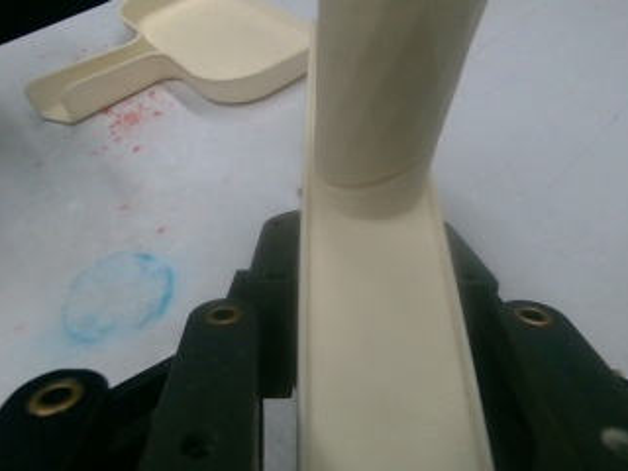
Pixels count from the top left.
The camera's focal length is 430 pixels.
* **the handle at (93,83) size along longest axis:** 0.086 m
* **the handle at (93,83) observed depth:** 0.256 m
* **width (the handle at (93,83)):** 0.031 m
